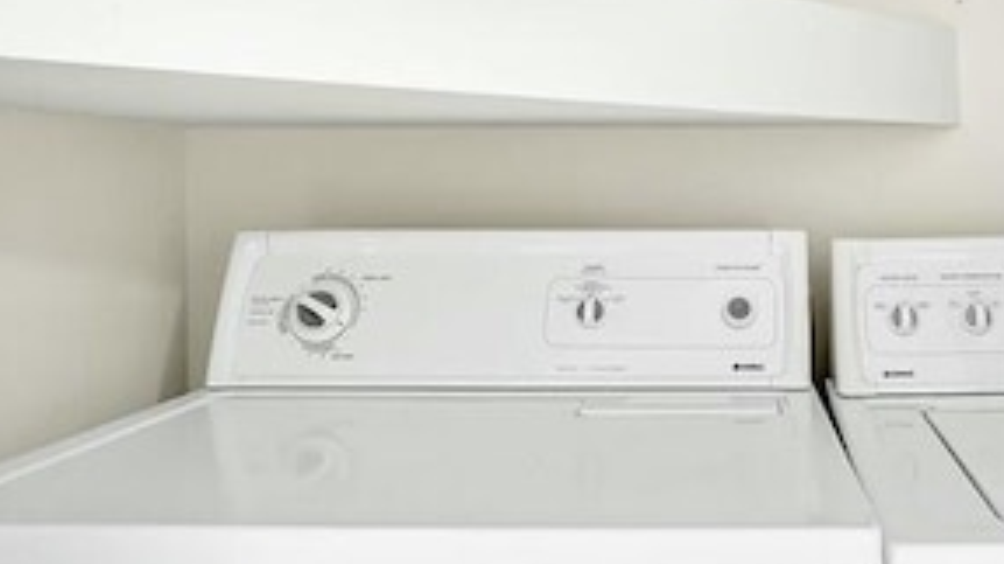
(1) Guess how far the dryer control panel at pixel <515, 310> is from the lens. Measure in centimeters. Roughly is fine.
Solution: About 166 centimeters from the camera.
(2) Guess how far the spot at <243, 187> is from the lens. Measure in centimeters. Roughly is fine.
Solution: About 187 centimeters from the camera.
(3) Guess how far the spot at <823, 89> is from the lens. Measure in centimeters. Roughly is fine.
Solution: About 158 centimeters from the camera.
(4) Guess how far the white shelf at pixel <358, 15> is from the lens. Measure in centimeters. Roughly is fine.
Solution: About 108 centimeters from the camera.
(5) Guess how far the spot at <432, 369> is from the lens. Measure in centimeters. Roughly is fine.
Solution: About 163 centimeters from the camera.
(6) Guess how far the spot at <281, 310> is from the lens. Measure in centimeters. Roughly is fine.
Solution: About 167 centimeters from the camera.
